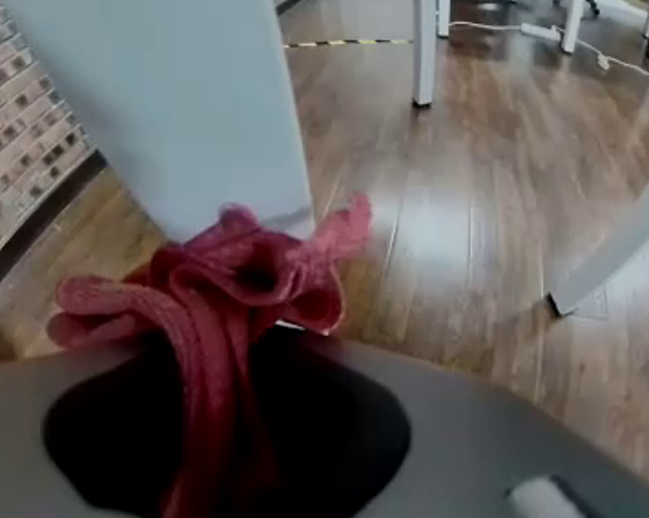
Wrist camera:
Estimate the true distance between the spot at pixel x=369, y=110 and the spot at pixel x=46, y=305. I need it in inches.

Roughly 48.5 in in a straight line.

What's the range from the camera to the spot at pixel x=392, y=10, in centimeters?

That's 151.9 cm.

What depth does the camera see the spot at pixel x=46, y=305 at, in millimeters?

Roughly 560 mm from the viewpoint.

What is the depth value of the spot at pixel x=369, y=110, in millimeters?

The camera is 899 mm from the spot at pixel x=369, y=110.

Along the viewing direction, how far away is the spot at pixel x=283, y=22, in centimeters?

163.6 cm.

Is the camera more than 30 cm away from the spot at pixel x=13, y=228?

Yes

